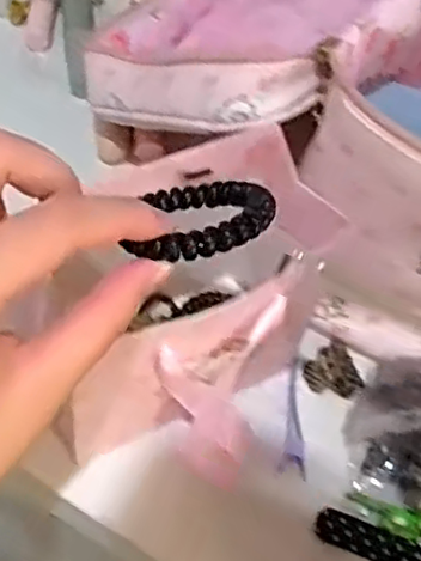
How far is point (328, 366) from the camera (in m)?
0.370
